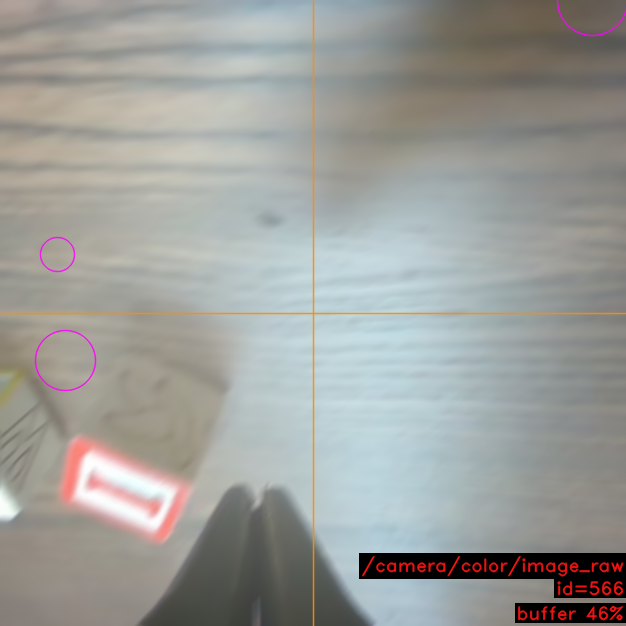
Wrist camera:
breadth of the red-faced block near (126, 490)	3 centimeters.
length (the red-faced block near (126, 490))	4 centimeters.
